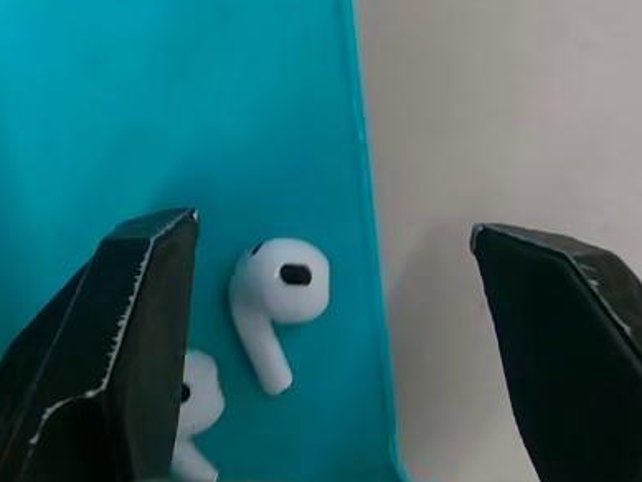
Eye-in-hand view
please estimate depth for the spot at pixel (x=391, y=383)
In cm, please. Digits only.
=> 12.7
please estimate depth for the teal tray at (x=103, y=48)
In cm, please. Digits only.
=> 9.6
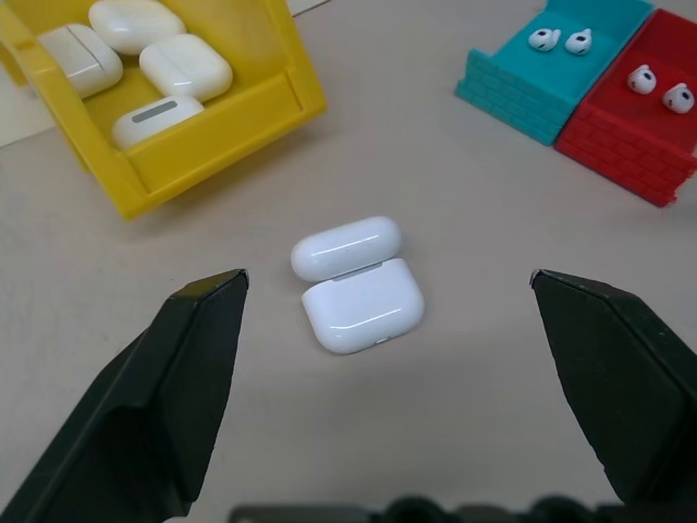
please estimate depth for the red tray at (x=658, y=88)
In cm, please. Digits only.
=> 30.3
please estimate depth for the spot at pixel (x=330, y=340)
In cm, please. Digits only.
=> 17.6
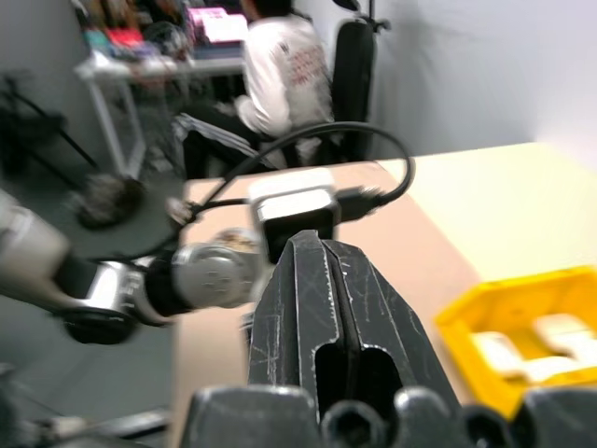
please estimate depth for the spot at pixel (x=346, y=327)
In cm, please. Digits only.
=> 6.3
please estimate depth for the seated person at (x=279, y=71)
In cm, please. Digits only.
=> 107.5
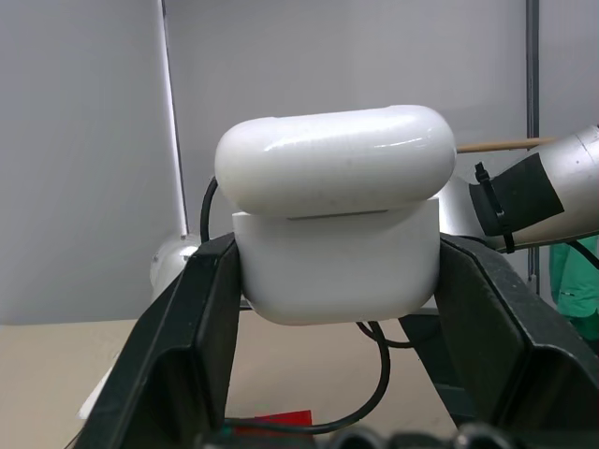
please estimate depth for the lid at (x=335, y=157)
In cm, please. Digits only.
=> 7.2
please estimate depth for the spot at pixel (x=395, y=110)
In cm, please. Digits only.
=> 7.6
